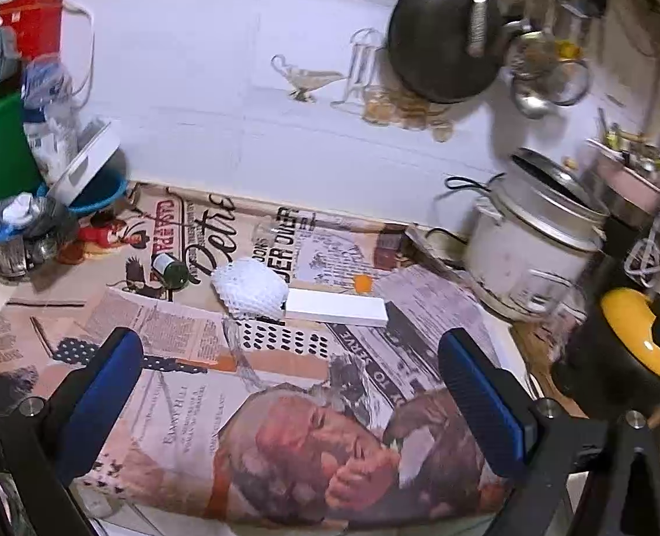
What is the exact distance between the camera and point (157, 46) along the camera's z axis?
0.50 meters

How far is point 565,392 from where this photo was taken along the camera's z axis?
1.544 feet

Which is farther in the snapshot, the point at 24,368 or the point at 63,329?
the point at 63,329

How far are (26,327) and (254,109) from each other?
52.2 centimetres

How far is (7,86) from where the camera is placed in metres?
0.36

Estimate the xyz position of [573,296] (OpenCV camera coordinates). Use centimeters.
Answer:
(62.5, 8.9, 76.7)

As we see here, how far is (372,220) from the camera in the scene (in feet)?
2.41

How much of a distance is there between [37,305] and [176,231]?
289 mm

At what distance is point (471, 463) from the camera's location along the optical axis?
381 millimetres

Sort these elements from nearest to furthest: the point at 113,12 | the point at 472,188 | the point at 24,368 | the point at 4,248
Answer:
the point at 24,368 < the point at 4,248 < the point at 113,12 < the point at 472,188

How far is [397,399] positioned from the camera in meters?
0.45

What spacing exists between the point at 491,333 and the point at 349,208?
0.37 metres

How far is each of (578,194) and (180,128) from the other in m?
0.72

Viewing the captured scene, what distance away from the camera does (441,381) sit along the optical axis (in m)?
0.48

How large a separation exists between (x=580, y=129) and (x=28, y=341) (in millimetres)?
1098

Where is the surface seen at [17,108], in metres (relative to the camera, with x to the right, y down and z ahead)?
(-0.508, -0.251, 0.377)

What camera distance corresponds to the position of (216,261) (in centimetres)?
57.3

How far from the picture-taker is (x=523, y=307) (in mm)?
587

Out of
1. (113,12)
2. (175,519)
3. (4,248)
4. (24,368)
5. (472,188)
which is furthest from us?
(472,188)

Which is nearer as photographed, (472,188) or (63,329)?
(63,329)

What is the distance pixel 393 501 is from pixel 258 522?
143 millimetres

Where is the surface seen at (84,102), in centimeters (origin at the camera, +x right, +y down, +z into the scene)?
(-48.2, -32.1, 53.4)

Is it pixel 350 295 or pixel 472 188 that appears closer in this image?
pixel 350 295
